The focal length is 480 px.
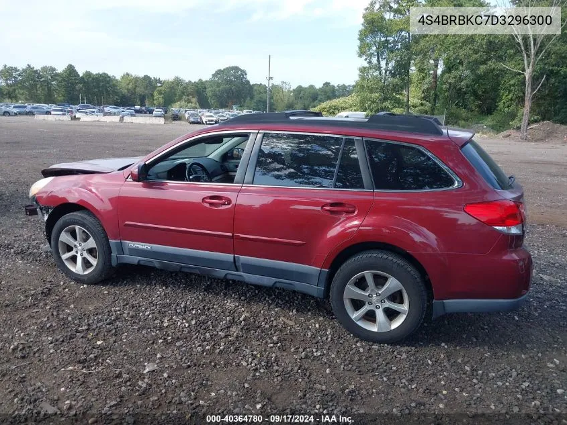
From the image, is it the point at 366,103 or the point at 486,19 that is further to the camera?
the point at 366,103

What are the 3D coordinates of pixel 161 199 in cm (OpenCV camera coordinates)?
(-113, -12, 447)

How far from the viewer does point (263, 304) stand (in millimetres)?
4562

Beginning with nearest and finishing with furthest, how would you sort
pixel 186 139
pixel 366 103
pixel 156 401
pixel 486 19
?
pixel 156 401
pixel 186 139
pixel 486 19
pixel 366 103

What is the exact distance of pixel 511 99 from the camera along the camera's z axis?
154ft

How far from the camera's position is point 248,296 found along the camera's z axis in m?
4.72

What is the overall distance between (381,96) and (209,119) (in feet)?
63.0

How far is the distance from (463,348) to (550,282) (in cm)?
200

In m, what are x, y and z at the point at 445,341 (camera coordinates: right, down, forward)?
(1.33, 1.06, 3.96)

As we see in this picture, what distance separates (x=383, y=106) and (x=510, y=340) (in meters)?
40.6

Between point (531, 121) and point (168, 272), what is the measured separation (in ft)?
151

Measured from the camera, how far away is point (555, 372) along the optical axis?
3.49 m

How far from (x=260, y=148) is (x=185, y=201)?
829 mm

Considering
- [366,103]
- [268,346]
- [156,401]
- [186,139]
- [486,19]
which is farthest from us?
[366,103]

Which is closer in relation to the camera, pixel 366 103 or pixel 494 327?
pixel 494 327

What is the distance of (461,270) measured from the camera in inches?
141

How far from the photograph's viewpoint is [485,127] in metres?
43.1

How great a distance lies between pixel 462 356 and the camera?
3720mm

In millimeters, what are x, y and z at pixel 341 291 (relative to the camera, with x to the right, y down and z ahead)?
(468, 639, 3889)

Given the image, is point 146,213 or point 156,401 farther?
point 146,213

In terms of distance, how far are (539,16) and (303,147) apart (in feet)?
118

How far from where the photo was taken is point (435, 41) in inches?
1612

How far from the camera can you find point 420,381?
3376mm
